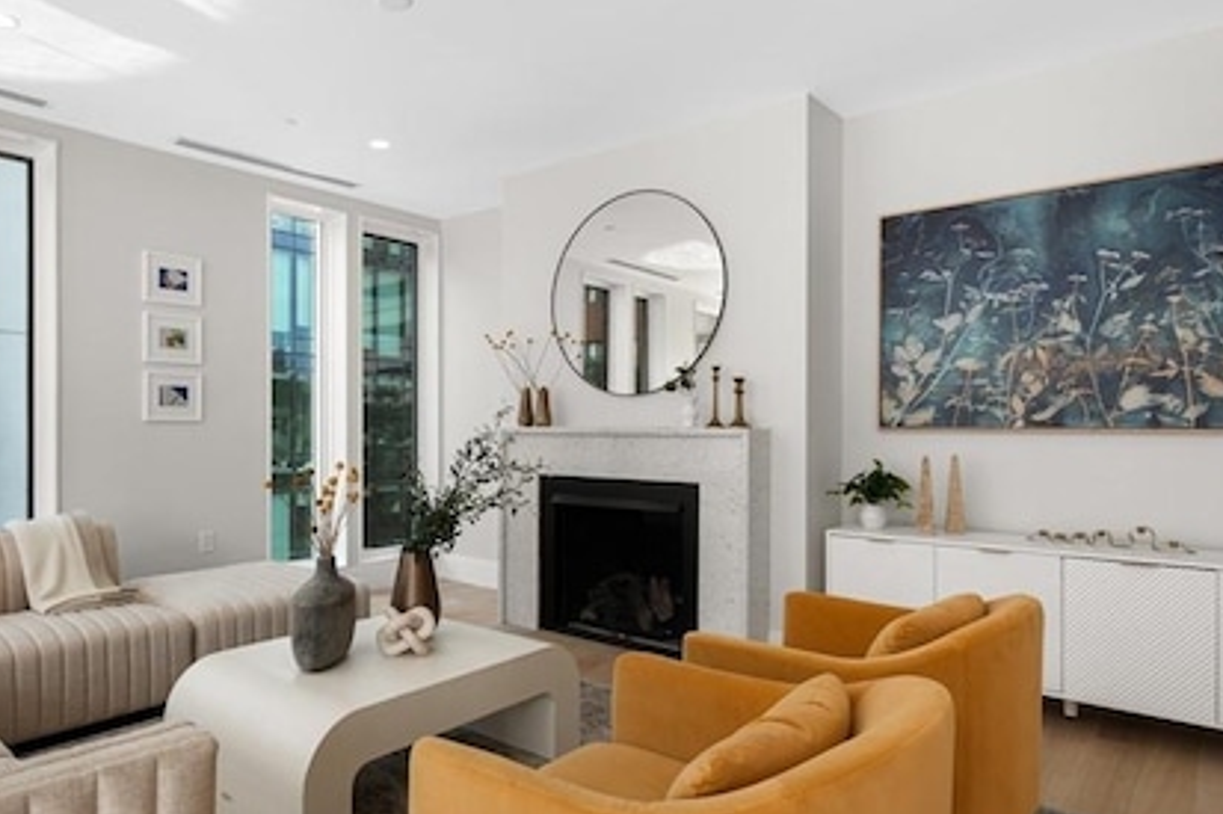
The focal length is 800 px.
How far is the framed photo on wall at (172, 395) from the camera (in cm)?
450.8
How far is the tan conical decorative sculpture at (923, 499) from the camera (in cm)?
363.7
